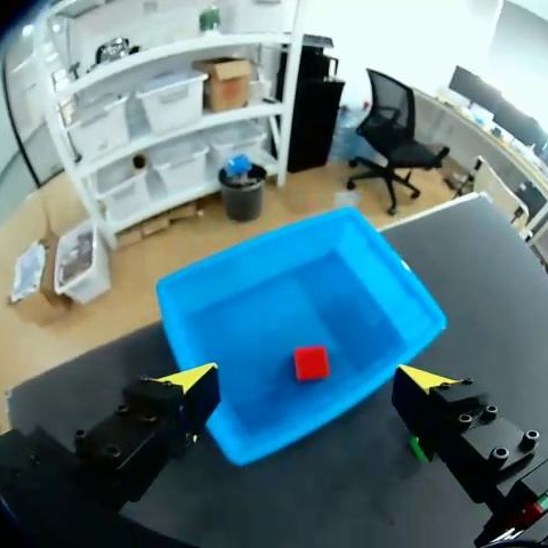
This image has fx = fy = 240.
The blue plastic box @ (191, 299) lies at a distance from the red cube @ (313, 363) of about 5in.
